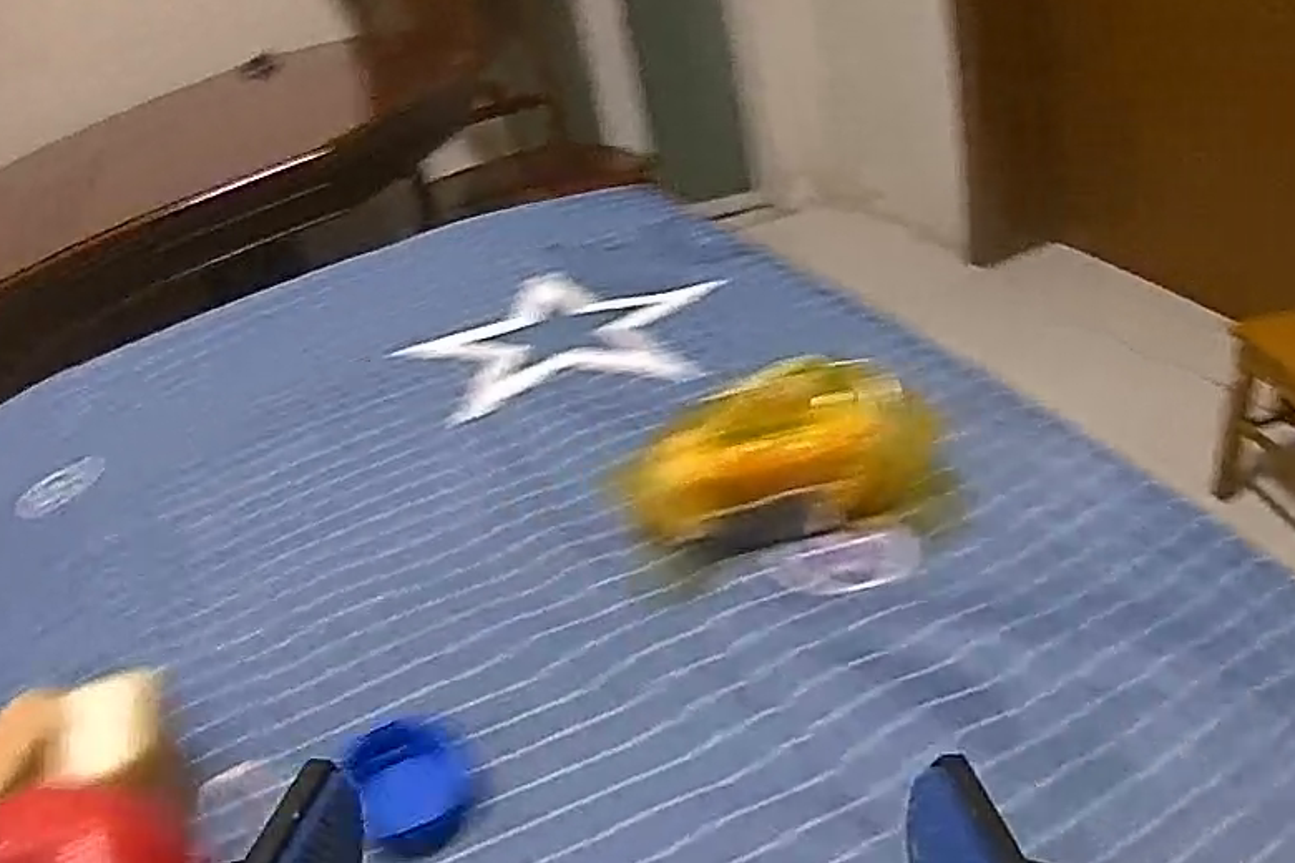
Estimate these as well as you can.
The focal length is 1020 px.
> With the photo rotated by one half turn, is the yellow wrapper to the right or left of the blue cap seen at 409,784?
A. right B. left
B
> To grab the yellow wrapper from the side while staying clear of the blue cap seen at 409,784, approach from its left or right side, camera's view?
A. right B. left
A
